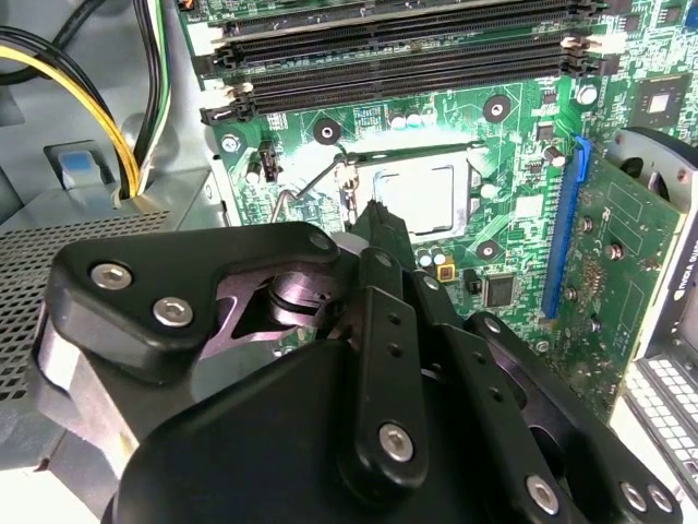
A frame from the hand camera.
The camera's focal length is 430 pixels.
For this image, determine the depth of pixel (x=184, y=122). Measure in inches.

7.7 in

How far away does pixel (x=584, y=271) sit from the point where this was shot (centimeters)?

20.5 cm

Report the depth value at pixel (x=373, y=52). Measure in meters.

0.173 m

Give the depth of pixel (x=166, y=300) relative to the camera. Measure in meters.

0.073 m

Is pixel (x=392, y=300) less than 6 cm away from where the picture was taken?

no

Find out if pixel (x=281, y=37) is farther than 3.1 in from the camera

yes

